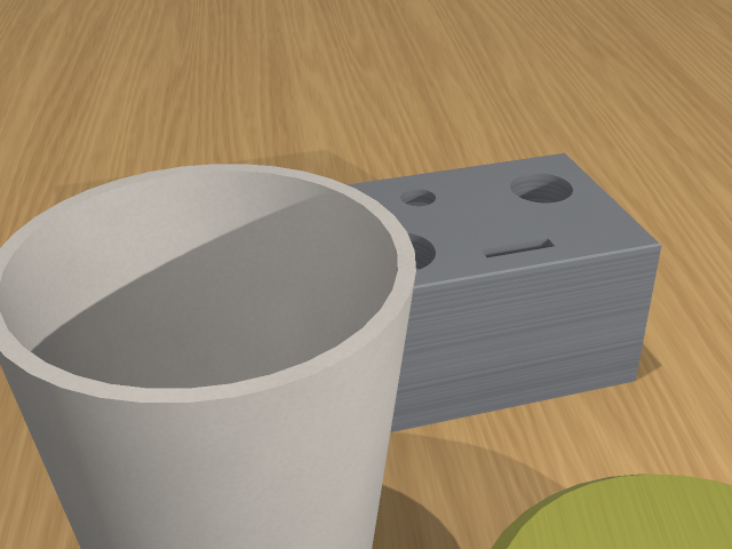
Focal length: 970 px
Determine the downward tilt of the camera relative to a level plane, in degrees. 34°
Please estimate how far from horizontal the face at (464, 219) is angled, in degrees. 0°
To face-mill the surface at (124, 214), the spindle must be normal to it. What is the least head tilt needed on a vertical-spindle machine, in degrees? 84°
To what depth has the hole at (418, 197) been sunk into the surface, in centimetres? 0.4 cm
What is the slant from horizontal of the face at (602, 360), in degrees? 90°
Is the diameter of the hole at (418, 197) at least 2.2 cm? nope
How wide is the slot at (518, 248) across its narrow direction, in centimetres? 0.4 cm
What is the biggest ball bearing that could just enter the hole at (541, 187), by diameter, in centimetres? 1.8 cm
